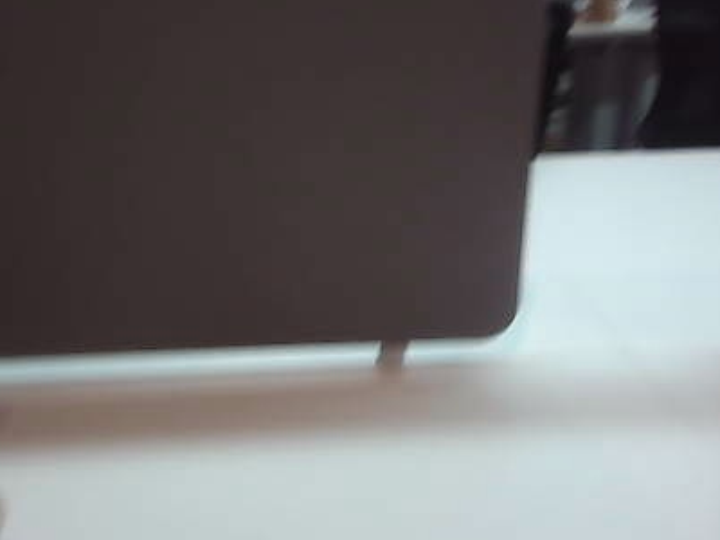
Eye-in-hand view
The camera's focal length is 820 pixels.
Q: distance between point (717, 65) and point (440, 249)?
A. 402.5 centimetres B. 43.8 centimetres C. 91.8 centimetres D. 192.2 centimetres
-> D
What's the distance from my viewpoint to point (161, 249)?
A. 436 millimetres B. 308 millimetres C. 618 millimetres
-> C
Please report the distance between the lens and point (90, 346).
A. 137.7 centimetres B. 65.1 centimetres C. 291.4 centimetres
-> B
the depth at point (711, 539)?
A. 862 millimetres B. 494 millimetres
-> B
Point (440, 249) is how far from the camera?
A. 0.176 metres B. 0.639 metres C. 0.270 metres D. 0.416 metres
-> B
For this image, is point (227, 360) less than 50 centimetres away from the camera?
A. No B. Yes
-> A
